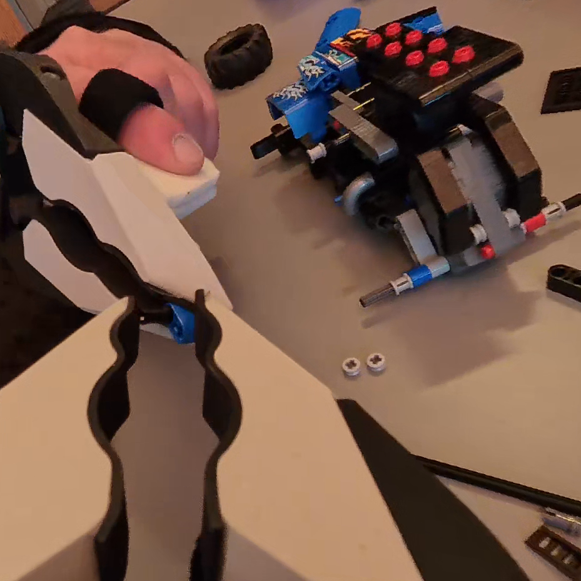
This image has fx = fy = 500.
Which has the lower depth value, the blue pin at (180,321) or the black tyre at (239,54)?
blue pin
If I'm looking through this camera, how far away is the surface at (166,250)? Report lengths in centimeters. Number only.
15.6
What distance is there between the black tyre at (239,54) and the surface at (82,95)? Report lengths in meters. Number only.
0.278
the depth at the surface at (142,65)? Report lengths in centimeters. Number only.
21.1
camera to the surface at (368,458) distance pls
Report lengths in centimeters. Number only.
8.5
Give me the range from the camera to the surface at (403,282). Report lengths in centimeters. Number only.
24.1
